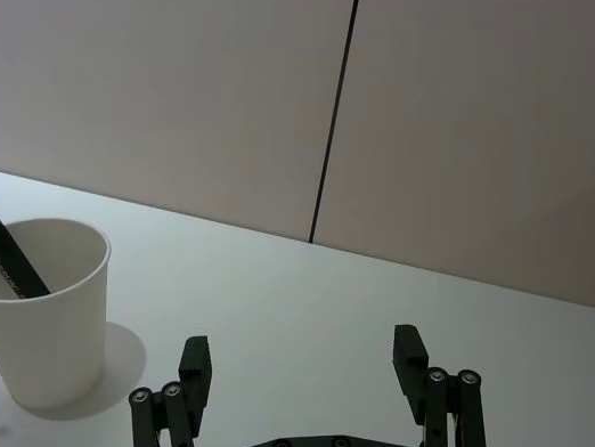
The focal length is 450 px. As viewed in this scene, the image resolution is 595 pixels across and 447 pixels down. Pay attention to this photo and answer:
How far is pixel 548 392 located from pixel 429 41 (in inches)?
15.46

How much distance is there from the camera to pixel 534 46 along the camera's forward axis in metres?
0.449

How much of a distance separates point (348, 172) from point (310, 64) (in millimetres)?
137

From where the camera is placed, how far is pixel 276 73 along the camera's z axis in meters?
0.506

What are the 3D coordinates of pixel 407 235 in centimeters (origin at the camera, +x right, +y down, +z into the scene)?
(14.3, 1.5, 58.3)

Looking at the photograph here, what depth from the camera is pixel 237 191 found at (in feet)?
1.941

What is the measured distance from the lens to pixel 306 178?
0.566 m

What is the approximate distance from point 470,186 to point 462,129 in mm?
73

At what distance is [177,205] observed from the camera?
0.616 m

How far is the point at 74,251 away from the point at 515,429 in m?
0.435

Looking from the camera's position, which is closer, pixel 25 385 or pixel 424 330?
pixel 25 385

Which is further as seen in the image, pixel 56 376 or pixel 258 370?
pixel 258 370

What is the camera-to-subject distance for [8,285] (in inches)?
13.17

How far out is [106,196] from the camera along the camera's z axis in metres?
0.622

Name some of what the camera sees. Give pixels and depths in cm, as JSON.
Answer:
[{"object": "pen holder", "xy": [35, 308], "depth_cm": 29.2}]

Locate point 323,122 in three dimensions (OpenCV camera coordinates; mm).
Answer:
(30, -119, 526)

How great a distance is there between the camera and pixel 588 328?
563mm

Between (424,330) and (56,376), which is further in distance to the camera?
(424,330)
